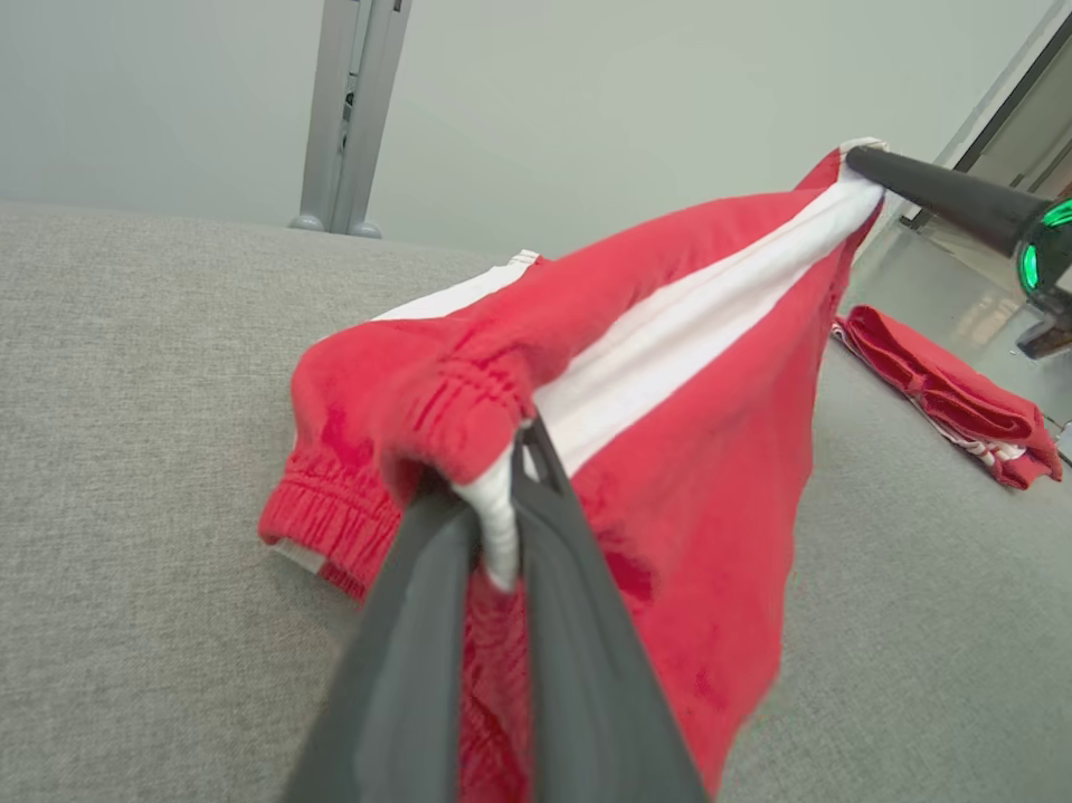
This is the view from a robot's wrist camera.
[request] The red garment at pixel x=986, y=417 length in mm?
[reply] ~207 mm
